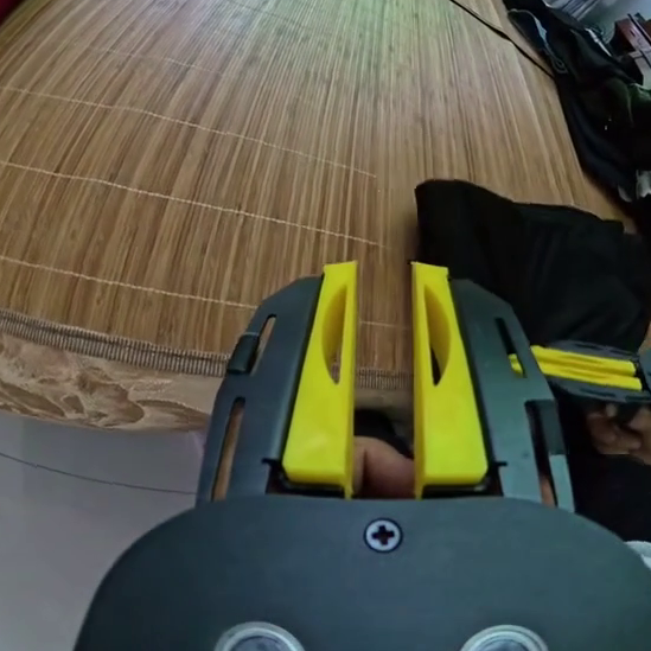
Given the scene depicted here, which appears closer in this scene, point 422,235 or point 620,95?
point 422,235

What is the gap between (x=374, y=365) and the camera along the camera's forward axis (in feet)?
1.49

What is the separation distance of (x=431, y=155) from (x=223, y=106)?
1.318ft

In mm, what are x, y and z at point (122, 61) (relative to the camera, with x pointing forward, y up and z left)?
(387, 407, 362)

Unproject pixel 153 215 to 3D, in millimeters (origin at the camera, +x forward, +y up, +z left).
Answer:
(386, 131, 225)

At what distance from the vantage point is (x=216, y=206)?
1.373 ft

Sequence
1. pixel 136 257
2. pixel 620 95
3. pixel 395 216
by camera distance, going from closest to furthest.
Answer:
pixel 136 257, pixel 395 216, pixel 620 95

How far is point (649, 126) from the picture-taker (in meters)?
0.79

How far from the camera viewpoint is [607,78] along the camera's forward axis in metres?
0.89

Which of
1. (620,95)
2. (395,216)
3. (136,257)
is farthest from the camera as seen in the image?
(620,95)

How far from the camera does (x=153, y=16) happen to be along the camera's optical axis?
41.3 cm

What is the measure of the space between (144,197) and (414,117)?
0.54m

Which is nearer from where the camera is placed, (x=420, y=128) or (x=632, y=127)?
(x=420, y=128)

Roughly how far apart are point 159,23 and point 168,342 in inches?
22.68

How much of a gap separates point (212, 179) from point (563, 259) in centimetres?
68.1

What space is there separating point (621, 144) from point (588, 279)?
102.2cm

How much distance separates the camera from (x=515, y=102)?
30.79 inches

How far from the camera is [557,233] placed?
586 mm

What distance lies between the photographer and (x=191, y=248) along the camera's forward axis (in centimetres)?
39.9

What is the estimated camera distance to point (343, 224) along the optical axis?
1.574 ft

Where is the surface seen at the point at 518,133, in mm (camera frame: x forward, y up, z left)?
(739, 549, -546)

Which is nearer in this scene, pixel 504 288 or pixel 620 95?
pixel 504 288

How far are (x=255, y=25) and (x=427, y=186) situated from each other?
0.49m
